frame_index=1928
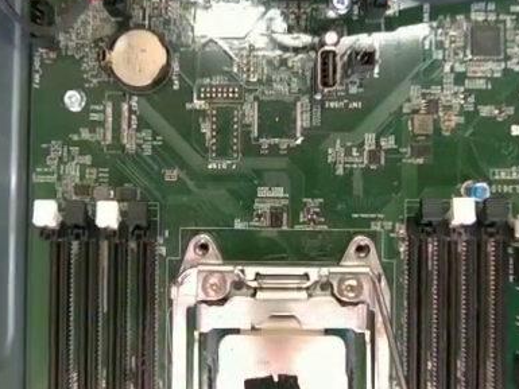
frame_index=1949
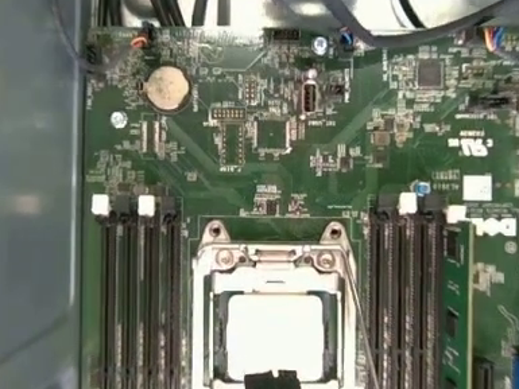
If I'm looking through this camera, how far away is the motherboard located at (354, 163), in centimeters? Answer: 25.1
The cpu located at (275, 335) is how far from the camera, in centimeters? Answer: 24.3
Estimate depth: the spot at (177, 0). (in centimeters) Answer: 26.5
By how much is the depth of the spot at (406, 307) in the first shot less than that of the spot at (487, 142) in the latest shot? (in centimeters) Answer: 6.5
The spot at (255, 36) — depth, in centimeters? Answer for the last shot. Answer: 25.1
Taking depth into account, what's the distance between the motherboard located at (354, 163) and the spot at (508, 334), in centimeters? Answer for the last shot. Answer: 10.7
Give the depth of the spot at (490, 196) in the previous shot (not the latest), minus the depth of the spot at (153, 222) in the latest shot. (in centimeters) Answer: -6.1
